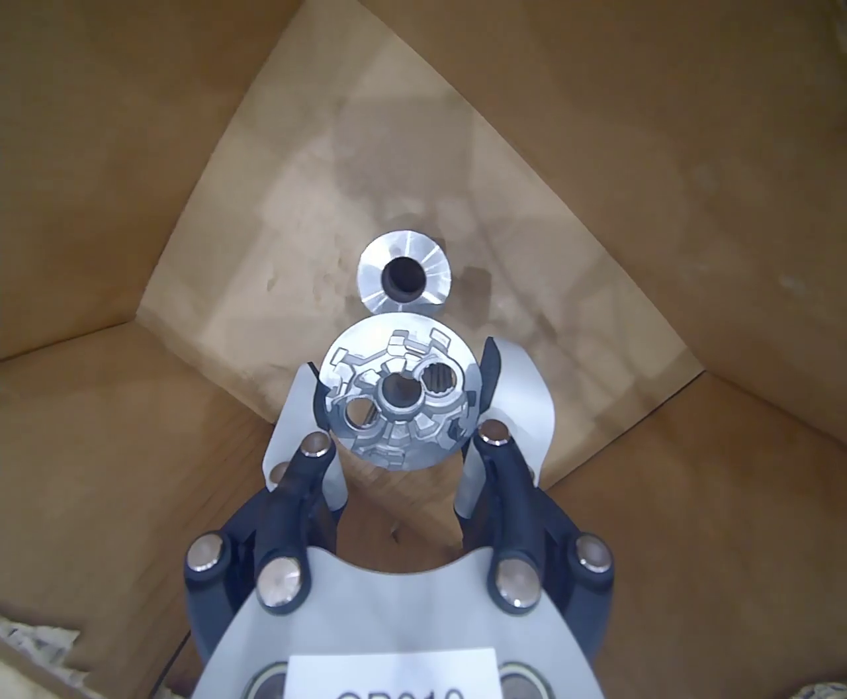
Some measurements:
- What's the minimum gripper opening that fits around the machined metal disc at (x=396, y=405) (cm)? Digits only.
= 5.2
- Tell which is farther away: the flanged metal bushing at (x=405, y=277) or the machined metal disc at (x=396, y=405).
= flanged metal bushing
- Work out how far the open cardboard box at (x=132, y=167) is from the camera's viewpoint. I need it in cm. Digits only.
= 12.8
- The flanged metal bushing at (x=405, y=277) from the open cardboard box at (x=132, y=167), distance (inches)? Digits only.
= 4.9
